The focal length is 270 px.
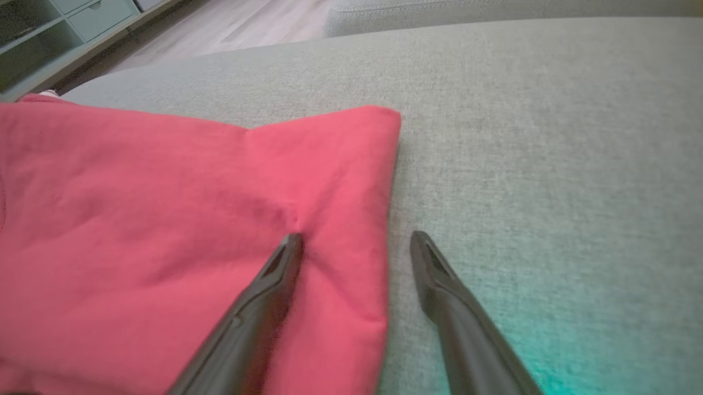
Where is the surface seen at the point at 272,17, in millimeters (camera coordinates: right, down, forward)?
(-473, -1208, 1586)

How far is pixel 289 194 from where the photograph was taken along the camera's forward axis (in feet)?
0.36

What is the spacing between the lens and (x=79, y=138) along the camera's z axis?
120 mm

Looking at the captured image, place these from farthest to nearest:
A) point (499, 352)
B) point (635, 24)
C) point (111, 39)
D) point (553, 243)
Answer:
point (111, 39)
point (635, 24)
point (553, 243)
point (499, 352)

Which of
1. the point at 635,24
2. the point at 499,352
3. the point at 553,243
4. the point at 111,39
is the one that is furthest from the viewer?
the point at 111,39

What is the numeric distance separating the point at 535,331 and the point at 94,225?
6.47 inches

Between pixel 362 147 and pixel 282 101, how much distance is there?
0.10 m

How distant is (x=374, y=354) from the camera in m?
0.07

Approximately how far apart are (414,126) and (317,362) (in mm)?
114

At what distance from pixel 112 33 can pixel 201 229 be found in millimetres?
2376

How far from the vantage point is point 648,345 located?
0.07 meters

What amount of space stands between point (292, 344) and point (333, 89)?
156mm

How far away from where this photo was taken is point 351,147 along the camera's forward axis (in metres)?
0.11

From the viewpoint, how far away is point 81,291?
9.3 cm

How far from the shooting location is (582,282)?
8.1 cm

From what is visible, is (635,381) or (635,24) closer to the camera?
(635,381)

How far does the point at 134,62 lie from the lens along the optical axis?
1.59 meters

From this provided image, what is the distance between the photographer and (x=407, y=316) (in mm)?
86

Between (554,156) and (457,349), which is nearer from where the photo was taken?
(457,349)

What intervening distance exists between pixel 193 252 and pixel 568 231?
132 millimetres

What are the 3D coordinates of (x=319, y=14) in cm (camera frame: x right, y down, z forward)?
(-17.8, -112.3, 145.5)

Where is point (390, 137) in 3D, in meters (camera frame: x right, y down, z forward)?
(0.017, -0.035, 0.115)

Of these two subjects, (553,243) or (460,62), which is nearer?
(553,243)
